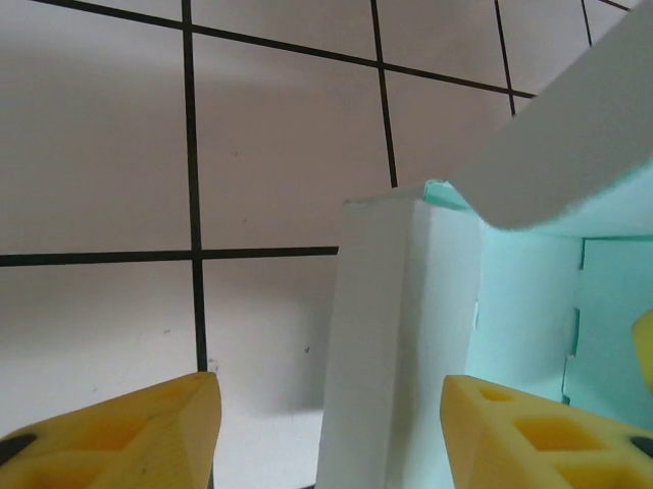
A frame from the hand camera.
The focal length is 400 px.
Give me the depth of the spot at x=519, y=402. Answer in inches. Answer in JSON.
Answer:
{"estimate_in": 3.0}
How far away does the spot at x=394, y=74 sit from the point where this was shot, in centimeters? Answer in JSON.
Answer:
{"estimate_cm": 22.0}
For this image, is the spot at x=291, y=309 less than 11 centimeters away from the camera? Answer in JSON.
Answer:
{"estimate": false}
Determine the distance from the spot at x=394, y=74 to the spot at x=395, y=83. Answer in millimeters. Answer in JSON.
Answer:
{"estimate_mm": 5}
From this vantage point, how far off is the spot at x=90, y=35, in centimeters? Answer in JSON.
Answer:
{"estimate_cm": 15.7}
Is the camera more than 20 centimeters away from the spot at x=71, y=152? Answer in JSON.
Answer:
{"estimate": false}
